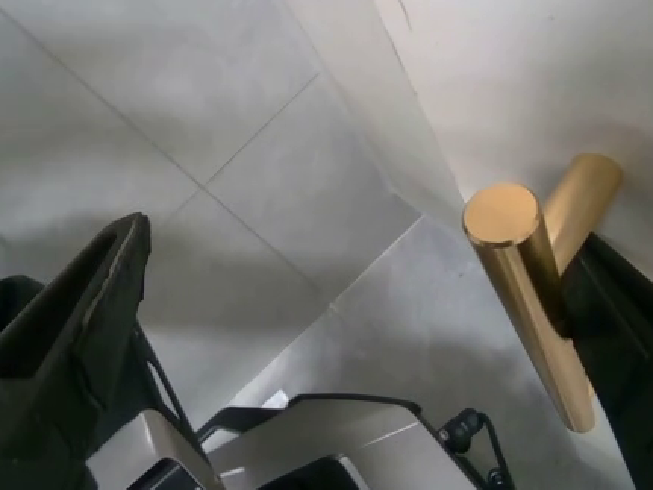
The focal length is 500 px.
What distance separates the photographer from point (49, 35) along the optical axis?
1.261 feet

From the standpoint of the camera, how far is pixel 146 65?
1.406 ft

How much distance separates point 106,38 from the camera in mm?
403

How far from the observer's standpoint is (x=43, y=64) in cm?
40.1

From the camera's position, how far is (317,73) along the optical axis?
523 millimetres

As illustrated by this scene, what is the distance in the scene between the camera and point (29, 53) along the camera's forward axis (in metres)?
0.39

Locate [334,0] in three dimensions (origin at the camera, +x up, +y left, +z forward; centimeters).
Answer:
(17.5, -0.5, 35.4)

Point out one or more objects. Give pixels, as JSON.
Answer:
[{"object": "door handle", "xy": [535, 313]}]

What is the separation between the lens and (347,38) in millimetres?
386

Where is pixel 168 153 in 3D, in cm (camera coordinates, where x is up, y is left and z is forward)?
(9.3, 16.1, 49.9)

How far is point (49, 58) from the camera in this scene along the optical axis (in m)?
0.40
